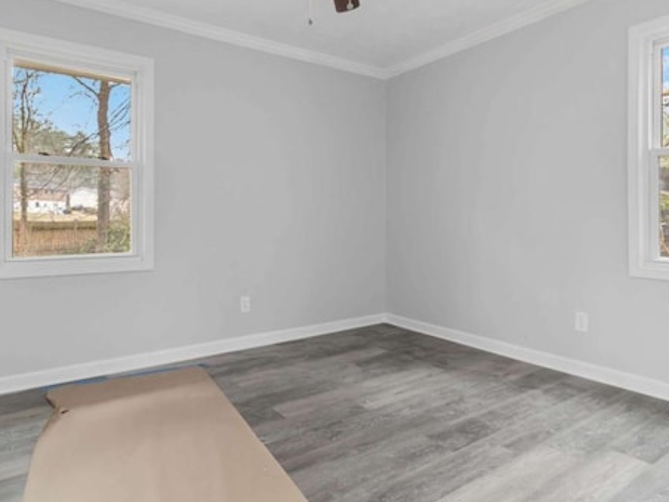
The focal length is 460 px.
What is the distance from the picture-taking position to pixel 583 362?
320cm

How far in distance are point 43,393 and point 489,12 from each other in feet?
13.1

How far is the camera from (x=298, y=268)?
4233 millimetres

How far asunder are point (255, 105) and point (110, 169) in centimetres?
128

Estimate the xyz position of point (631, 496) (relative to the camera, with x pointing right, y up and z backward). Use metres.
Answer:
(1.17, -0.97, -1.85)

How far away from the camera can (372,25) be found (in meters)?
3.60

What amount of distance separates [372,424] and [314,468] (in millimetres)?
532

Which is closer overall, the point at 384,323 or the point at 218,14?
the point at 218,14

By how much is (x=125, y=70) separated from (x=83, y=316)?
1.78m

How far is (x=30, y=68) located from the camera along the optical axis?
9.95ft

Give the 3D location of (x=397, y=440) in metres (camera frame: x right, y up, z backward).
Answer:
(0.31, -0.94, -2.33)

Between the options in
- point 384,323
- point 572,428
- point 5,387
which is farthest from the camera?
point 384,323

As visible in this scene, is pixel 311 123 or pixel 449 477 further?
pixel 311 123

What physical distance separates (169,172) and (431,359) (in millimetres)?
2478

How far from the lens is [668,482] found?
195 cm

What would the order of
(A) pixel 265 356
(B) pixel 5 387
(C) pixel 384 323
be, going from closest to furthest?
(B) pixel 5 387 → (A) pixel 265 356 → (C) pixel 384 323

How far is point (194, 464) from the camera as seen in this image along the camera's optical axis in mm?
2075

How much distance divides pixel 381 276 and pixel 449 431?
2.50 m

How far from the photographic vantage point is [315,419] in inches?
101

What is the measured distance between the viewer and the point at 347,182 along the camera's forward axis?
14.8 ft

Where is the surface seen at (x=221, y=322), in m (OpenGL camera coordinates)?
(-0.93, -0.58, -3.80)

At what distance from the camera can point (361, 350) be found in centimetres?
387

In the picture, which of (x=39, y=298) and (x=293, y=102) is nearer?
(x=39, y=298)
